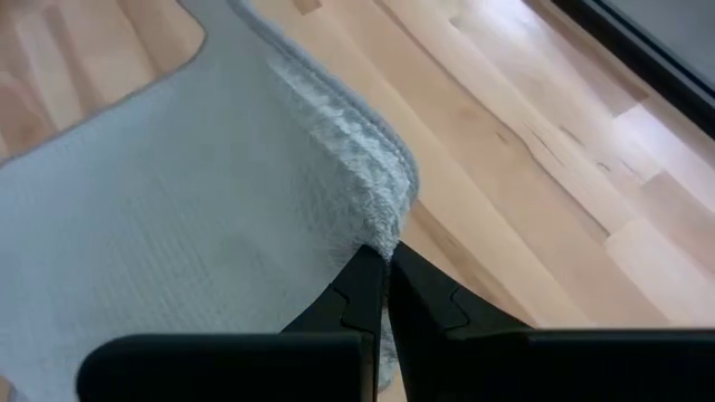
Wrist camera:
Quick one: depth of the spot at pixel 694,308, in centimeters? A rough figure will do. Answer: I'd say 25 centimeters.
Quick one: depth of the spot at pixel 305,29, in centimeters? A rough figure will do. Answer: I'd say 34 centimeters.
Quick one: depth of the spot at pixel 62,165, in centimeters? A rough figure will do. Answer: I'd say 29 centimeters.
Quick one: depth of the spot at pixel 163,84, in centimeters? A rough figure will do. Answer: I'd say 32 centimeters.
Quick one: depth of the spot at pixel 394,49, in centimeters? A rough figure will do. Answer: I'd say 33 centimeters.
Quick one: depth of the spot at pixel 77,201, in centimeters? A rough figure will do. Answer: I'd say 28 centimeters.
